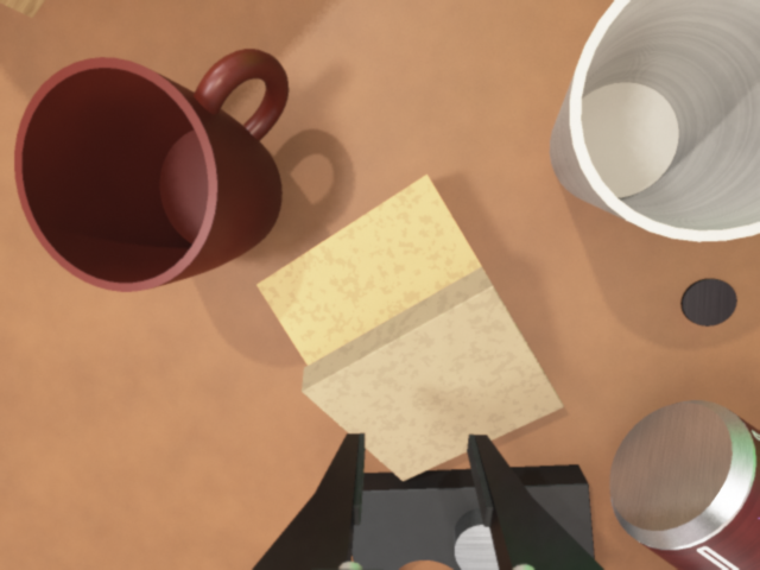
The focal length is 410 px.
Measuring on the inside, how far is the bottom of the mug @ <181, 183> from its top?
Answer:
6.7 cm
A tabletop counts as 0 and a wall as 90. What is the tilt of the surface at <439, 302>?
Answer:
63°
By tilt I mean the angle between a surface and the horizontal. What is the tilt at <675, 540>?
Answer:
51°
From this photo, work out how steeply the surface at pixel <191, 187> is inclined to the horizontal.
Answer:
0°
